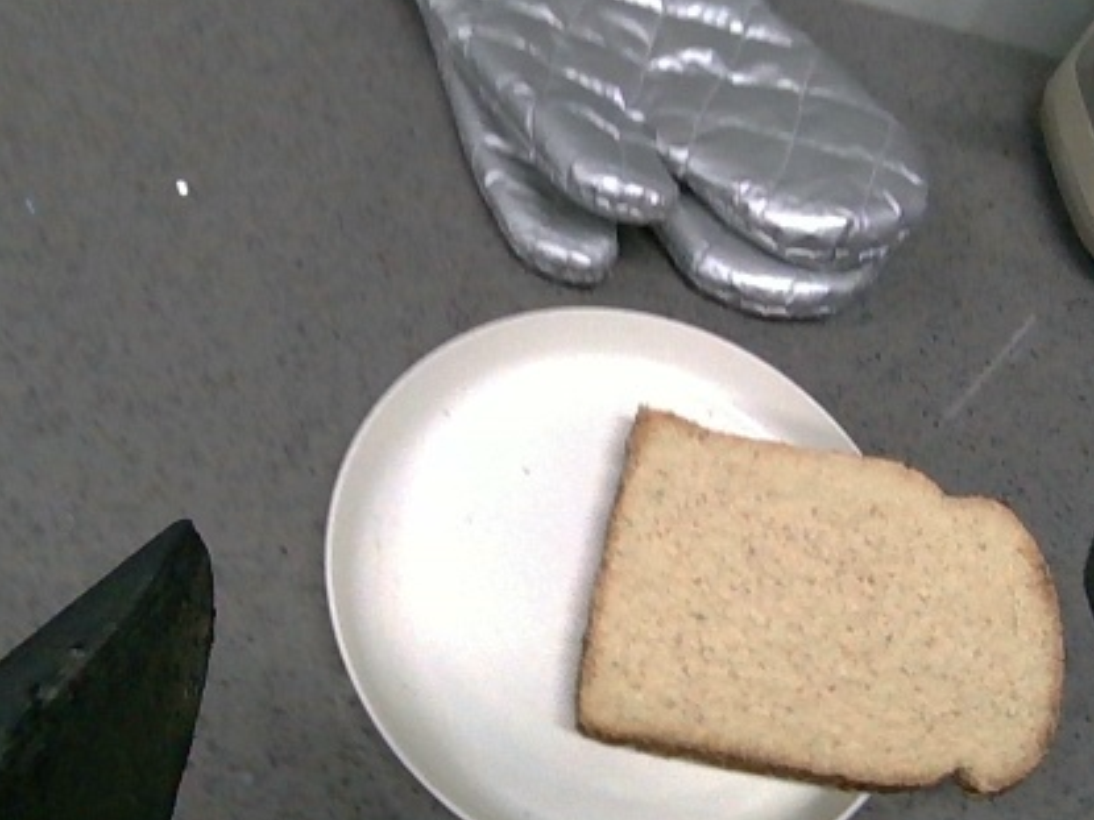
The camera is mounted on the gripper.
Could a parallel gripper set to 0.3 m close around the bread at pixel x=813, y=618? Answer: Yes
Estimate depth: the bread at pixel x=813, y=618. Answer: Close to 318 mm.
